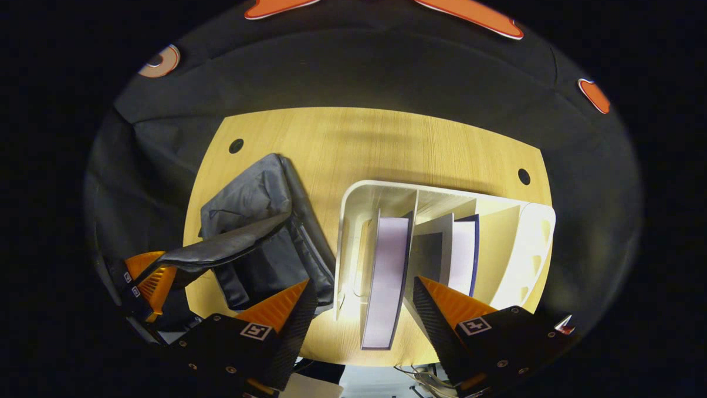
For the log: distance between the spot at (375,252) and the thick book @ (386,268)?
about 2.0 cm
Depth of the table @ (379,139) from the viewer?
about 46.2 cm
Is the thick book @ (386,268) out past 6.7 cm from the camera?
yes
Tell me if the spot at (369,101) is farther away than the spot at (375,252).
yes
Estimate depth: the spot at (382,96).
about 42.6 cm
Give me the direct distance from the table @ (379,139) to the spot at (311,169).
about 19.6 cm
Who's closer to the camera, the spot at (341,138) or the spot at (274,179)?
the spot at (274,179)
